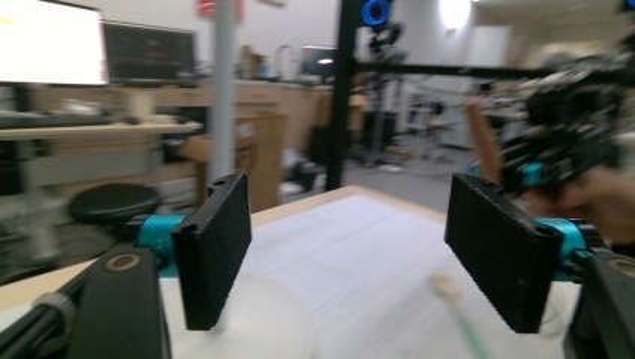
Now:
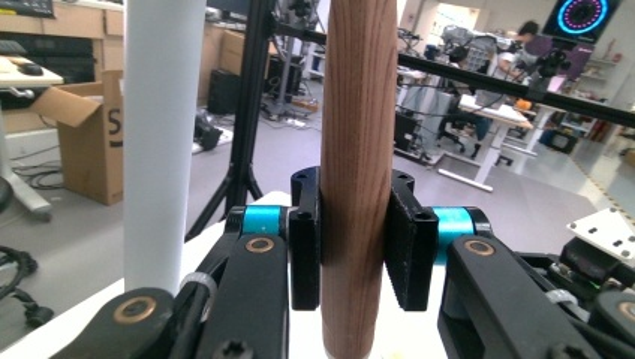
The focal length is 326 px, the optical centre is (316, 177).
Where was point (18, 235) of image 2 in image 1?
hidden
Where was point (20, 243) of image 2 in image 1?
hidden
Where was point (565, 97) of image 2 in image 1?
out of view
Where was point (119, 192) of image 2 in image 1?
hidden
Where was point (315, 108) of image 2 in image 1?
[410, 155]
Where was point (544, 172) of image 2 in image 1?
out of view
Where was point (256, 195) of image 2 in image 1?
hidden
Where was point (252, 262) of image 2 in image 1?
on the gripper
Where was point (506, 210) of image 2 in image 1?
out of view
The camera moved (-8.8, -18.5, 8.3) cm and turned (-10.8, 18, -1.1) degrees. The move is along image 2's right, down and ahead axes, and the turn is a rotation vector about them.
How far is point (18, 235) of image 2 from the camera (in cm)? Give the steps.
Same point in image 1: hidden, so can't triangulate
Estimated depth ≈ 130.5 cm
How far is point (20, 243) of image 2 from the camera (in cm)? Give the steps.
Same point in image 1: hidden, so can't triangulate
Estimated depth ≈ 127.2 cm
